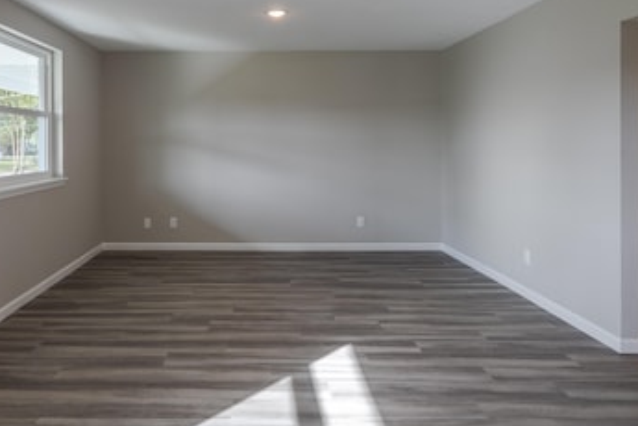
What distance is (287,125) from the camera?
19.9 feet

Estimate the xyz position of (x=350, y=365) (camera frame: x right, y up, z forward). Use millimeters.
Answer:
(155, -880, 3227)

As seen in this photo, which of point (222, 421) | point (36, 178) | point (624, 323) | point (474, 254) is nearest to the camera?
point (222, 421)

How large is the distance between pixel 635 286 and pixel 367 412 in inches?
79.0

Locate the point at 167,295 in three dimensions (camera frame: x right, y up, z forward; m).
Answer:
(-1.34, -0.70, 4.42)

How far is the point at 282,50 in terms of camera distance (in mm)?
5810

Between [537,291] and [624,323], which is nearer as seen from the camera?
[624,323]

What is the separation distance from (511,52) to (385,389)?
10.3 ft

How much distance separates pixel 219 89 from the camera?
5.88 m

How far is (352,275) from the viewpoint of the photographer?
5311 millimetres

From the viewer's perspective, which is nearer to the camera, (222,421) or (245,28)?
(222,421)

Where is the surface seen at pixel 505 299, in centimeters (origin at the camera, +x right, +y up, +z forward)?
(151, -67, 465)

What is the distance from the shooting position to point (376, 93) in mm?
6168

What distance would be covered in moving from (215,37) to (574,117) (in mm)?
3260

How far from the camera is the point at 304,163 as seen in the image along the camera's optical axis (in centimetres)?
617

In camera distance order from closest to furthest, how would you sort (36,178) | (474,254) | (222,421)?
(222,421) < (36,178) < (474,254)

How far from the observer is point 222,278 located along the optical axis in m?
5.00

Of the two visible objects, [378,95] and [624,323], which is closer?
[624,323]

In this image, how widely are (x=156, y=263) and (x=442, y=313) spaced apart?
2.97 meters

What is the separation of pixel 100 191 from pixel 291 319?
3.17m

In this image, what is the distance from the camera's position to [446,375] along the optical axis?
3179 millimetres

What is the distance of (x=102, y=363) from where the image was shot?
3037 mm

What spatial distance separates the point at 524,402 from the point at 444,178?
3.70m
